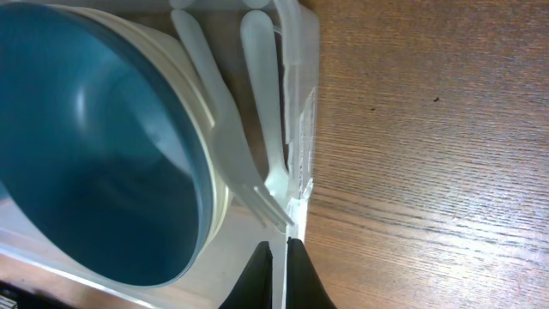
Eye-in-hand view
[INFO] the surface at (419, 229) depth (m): 0.203
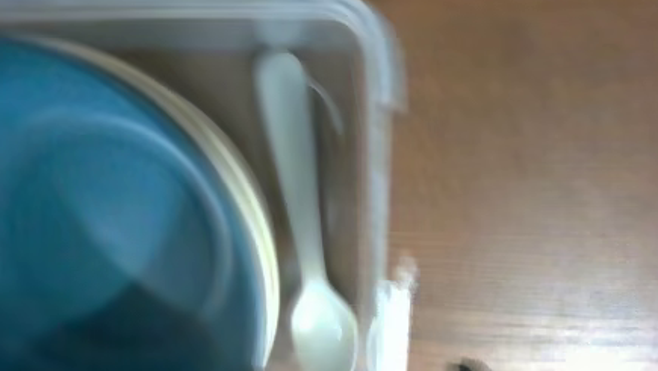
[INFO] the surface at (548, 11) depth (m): 0.209
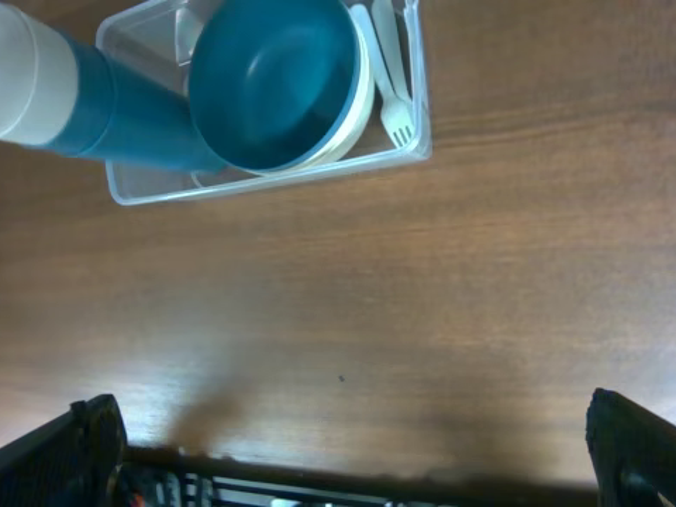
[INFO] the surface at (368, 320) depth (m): 0.457
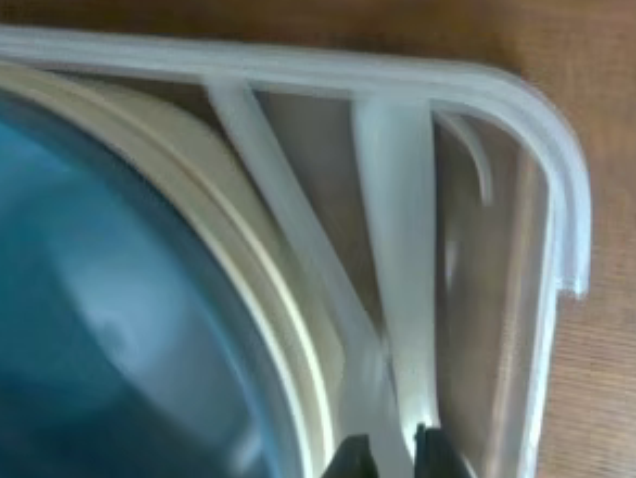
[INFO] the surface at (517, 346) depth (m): 0.208
